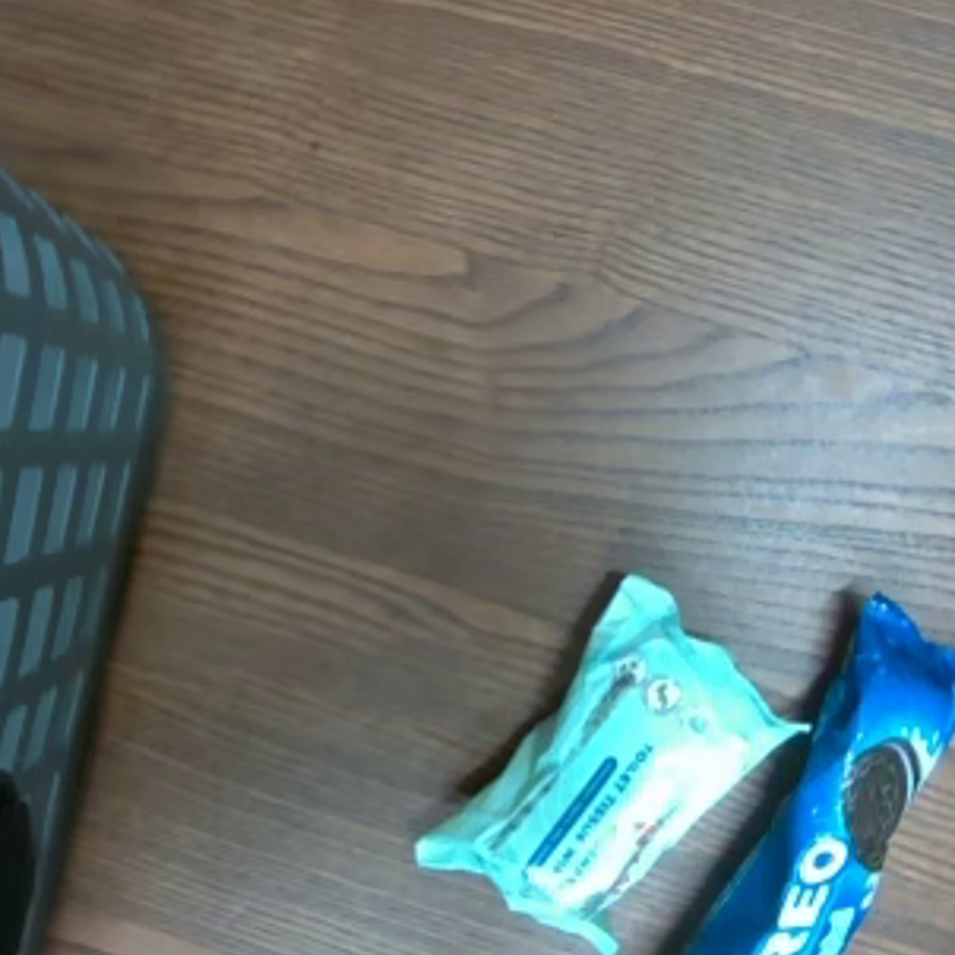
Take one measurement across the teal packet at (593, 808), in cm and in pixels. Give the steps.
Actual size ≈ 11.6 cm
Endpoints: (515, 909), (719, 647)
Size in pixels = √((719 - 515)² + (909 - 647)²) = 332 px
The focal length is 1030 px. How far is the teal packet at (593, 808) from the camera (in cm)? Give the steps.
Depth = focal length × actual size / size in pixels = 1030 × 11.6 / 332 = 36.0 cm
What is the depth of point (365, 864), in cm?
39.6
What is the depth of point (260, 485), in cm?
39.5
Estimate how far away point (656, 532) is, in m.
0.390
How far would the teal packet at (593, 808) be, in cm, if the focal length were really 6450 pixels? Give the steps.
Depth = focal length × actual size / size in pixels = 6450 × 11.6 / 332 = 225.4 cm
